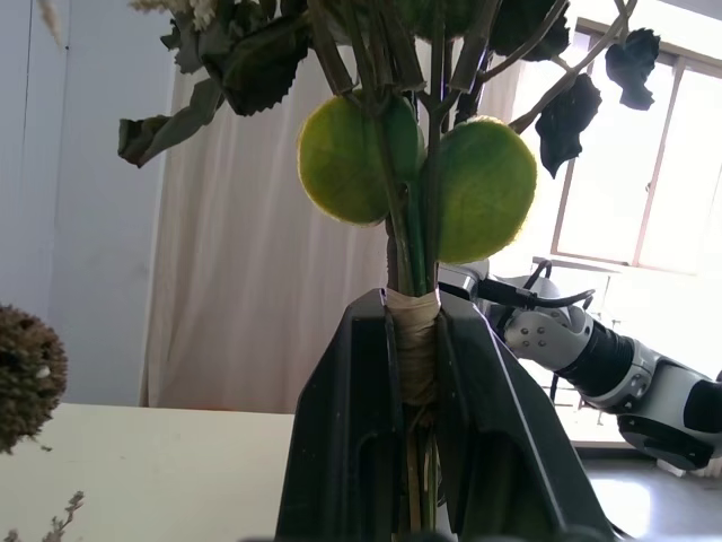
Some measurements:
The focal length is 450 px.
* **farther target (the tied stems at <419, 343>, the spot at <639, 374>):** The spot at <639, 374>.
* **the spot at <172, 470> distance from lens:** 0.46 m.
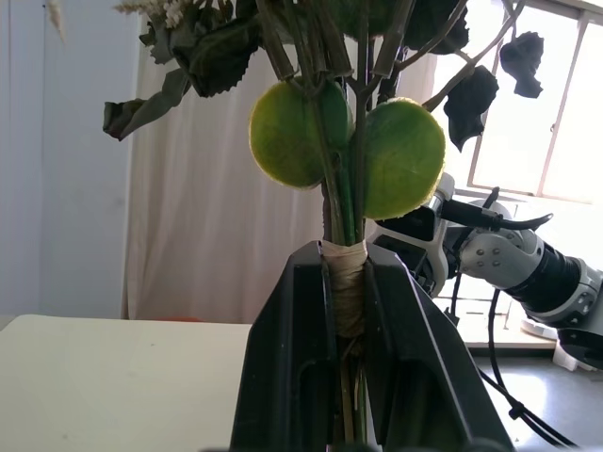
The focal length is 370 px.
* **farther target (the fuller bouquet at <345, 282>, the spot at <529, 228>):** The spot at <529, 228>.
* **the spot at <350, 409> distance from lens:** 0.08 m.
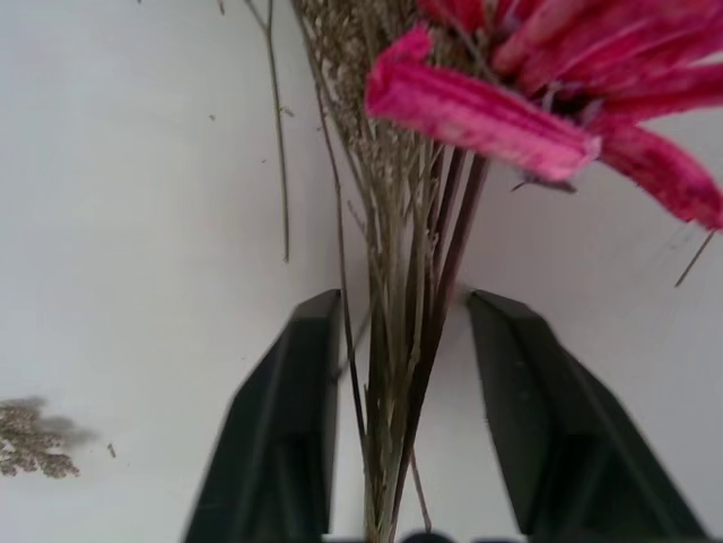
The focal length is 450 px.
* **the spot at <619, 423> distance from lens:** 0.07 m.
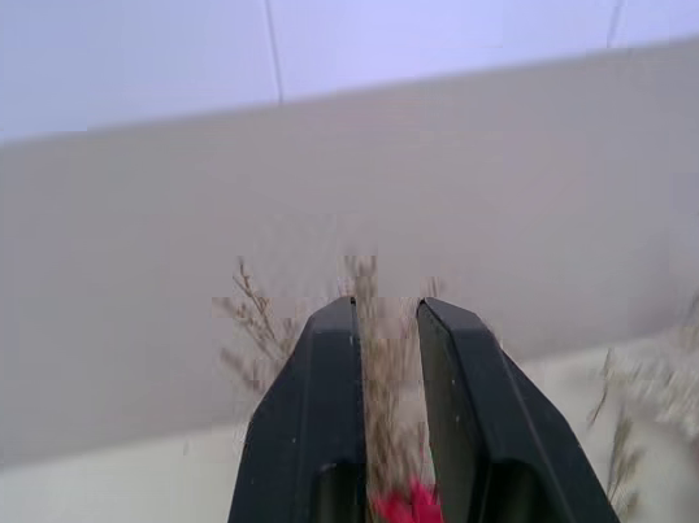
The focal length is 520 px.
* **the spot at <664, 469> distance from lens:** 0.25 m.
